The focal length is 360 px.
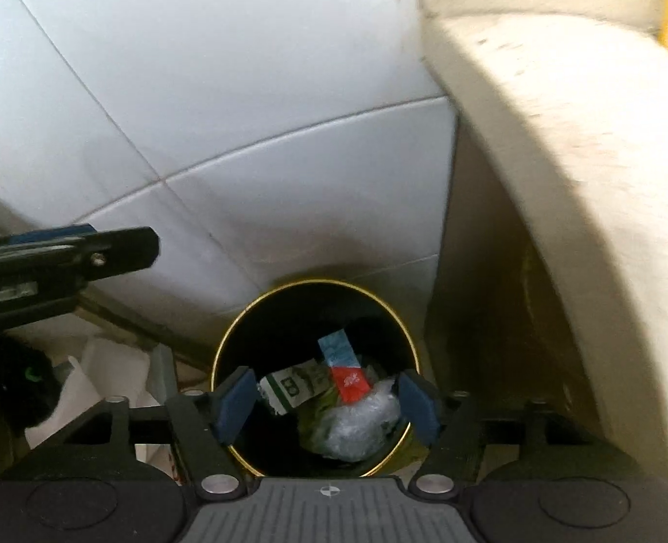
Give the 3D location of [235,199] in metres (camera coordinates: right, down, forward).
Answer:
(-0.081, -0.060, 0.287)

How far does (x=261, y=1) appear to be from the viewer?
151 mm

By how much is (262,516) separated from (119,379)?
414 millimetres

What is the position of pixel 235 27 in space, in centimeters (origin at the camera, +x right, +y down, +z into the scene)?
(-5.3, -13.5, 16.1)

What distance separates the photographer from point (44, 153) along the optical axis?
0.185 metres

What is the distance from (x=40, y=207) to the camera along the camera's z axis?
0.222 m

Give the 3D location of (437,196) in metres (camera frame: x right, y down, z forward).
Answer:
(0.099, -0.073, 0.335)

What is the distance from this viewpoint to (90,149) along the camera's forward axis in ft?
0.656

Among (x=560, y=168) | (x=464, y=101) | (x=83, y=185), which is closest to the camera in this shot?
(x=560, y=168)

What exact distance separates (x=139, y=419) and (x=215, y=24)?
190mm

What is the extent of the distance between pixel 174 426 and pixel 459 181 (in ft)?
0.921

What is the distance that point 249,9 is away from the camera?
15.4 cm

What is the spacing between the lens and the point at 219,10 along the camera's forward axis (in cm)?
15.0

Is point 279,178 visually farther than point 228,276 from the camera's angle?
No

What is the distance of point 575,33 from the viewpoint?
0.141 m

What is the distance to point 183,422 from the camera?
0.075m

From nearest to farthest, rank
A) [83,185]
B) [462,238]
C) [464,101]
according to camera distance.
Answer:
1. [464,101]
2. [83,185]
3. [462,238]

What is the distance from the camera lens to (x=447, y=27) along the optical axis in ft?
0.501

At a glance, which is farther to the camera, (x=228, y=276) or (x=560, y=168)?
(x=228, y=276)

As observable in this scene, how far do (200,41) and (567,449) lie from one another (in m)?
0.232

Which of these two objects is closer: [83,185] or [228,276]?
[83,185]

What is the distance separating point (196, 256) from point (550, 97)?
12.66 inches

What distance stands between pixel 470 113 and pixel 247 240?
9.27 inches
